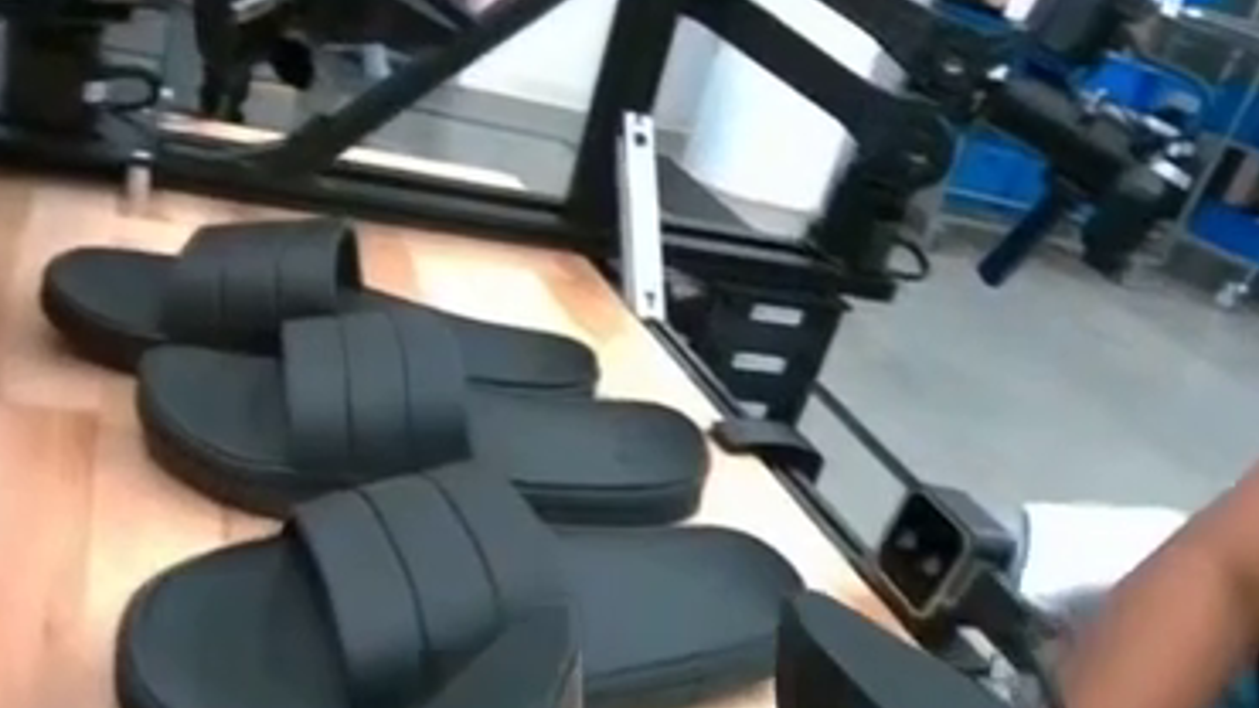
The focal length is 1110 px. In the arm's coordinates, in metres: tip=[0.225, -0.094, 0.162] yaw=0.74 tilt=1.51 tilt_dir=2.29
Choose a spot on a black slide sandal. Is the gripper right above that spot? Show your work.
Black slide sandal: pixel (284, 645)
Where the gripper would land: below the picture
Offset right in the picture ≈ -0.064 m
Offset up in the picture ≈ 0.190 m
Picture right, in the arm's axes = (cos(yaw), sin(yaw)) = (cos(0.74), sin(0.74)) = (0.738, 0.674)
Picture up, in the arm's axes = (-sin(yaw), cos(yaw)) = (-0.674, 0.738)
Move = offset right · picture right + offset up · picture up = -0.064 · (0.738, 0.674) + 0.190 · (-0.674, 0.738) = (-0.175, 0.097) m
New position = tip + move = (0.225, -0.094) + (-0.175, 0.097) = (0.050, 0.003) m
Distance to move = √((-0.175)² + 0.097²) = 0.200 m
Lined up (within 0.02 m)? 0.200 ≥ 0.02, so no
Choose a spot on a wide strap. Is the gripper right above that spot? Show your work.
Wide strap: pixel (260, 274)
Where the gripper would land: below the picture
Offset right in the picture ≈ -0.133 m
Offset up in the picture ≈ 0.388 m
Picture right, in the arm's axes = (cos(yaw), sin(yaw)) = (cos(0.74), sin(0.74)) = (0.738, 0.674)
Picture up, in the arm's axes = (-sin(yaw), cos(yaw)) = (-0.674, 0.738)
Move = offset right · picture right + offset up · picture up = -0.133 · (0.738, 0.674) + 0.388 · (-0.674, 0.738) = (-0.360, 0.197) m
New position = tip + move = (0.225, -0.094) + (-0.360, 0.197) = (-0.135, 0.103) m
Distance to move = √((-0.360)² + 0.197²) = 0.410 m
Lined up (within 0.02 m)? 0.410 ≥ 0.02, so no
